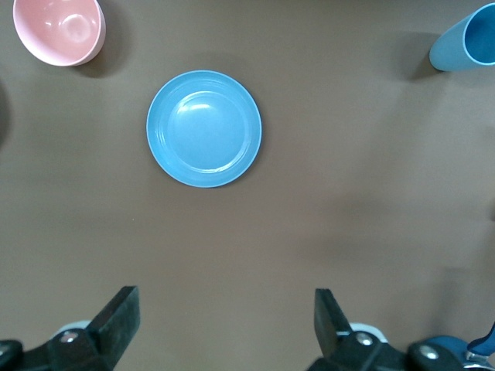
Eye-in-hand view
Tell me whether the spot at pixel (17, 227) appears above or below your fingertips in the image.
above
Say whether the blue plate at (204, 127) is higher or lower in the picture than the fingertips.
higher
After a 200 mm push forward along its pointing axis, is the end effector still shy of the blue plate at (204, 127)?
yes
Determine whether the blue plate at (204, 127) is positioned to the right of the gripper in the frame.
no
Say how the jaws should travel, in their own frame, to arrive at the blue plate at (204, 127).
65 mm left; 121 mm up; 386 mm forward
